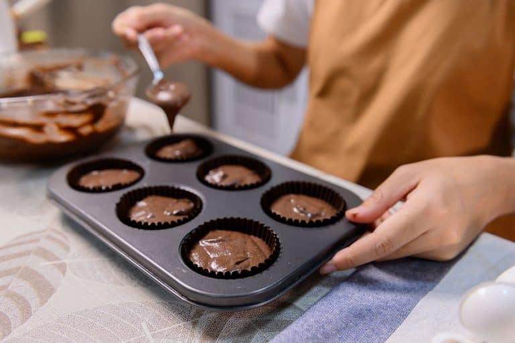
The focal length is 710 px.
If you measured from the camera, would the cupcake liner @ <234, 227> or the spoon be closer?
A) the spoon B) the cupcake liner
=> B)
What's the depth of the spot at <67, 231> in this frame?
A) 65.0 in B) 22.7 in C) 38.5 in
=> B)
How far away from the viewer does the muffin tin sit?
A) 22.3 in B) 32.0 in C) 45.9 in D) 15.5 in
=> A)
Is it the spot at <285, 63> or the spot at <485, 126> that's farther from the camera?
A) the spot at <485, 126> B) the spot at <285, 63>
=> B)
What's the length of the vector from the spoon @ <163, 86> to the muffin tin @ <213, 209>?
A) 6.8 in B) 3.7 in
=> A)
